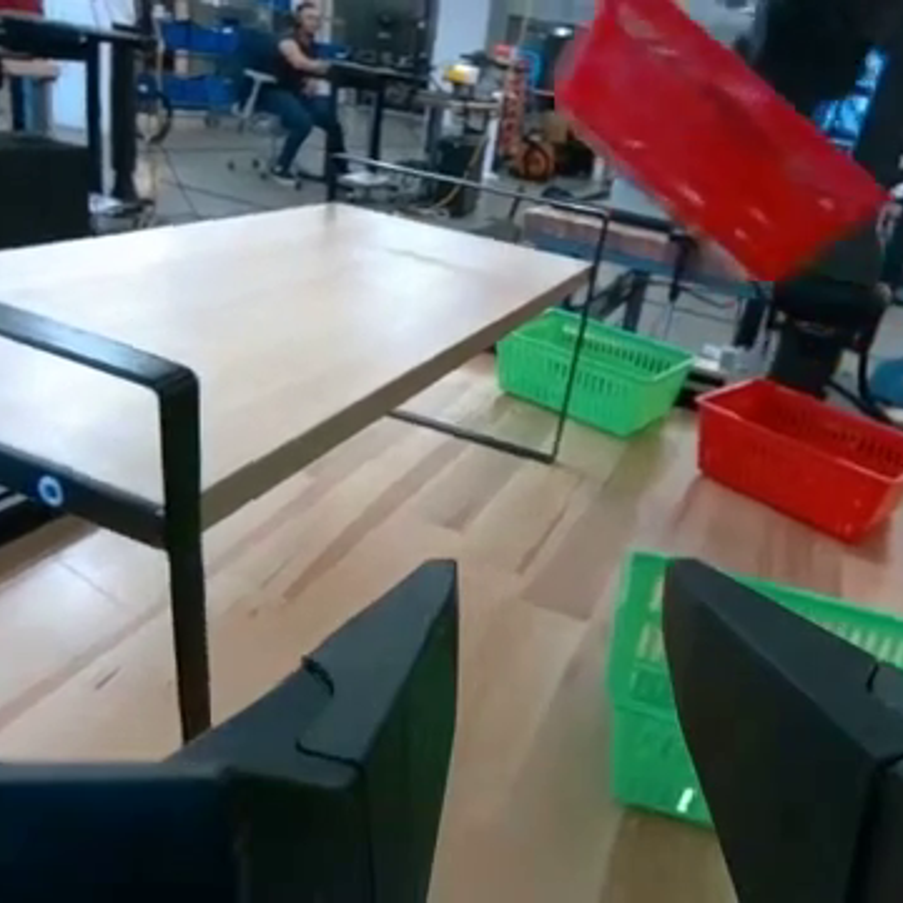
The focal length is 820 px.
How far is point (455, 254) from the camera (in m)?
0.484
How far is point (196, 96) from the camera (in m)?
4.105
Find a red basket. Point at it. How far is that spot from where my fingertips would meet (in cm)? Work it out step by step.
Where the fingertips would meet: pixel (575, 600), depth ≈ 11.0 cm
Red basket: pixel (821, 462), depth ≈ 54.8 cm
Forward = object depth - fingertip depth = 54.8 - 11.0 = 43.8 cm
Right of the fingertips ≈ 20.7 cm
Down from the fingertips ≈ -1.6 cm
Straight-line distance = √(forward² + right² + down²) = √(43.8² + 20.7² + (-1.6)²) = 48.5 cm
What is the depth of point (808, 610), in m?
0.368
